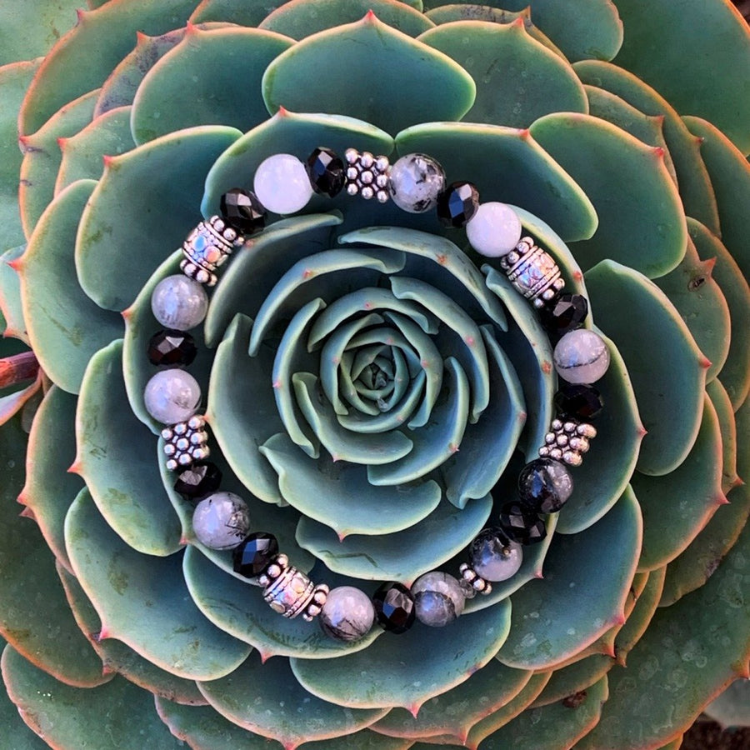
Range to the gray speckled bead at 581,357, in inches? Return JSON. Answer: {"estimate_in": 7.0}
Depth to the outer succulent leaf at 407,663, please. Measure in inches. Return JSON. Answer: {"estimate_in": 7.4}
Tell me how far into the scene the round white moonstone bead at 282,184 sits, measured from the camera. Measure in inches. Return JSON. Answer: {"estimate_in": 6.9}
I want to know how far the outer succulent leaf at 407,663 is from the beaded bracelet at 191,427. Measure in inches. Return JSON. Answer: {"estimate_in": 1.9}
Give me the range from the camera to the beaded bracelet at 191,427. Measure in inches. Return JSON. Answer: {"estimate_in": 7.2}
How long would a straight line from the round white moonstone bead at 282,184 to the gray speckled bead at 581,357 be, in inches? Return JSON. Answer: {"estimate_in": 1.9}
